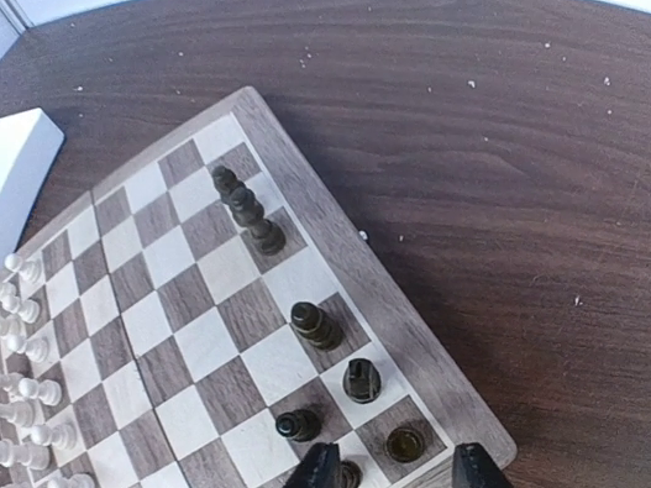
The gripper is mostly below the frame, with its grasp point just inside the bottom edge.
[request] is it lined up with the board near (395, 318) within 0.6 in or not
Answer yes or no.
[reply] no
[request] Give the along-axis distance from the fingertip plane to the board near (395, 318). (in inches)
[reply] 4.1 in along the approach axis.
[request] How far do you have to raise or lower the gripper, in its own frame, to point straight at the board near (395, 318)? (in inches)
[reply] It's 1.0 in down.
